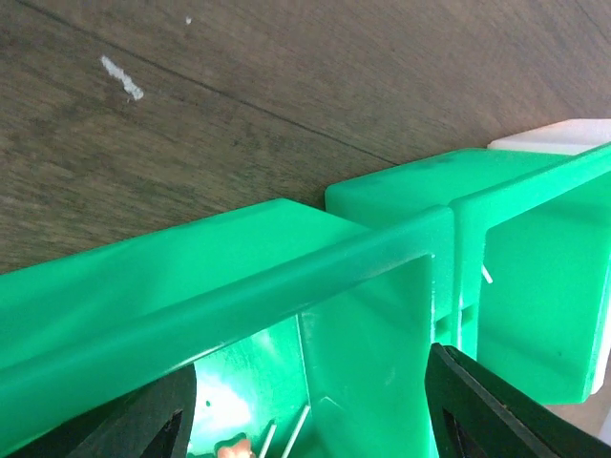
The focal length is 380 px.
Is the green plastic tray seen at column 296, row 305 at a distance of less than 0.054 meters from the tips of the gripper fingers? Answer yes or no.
Yes
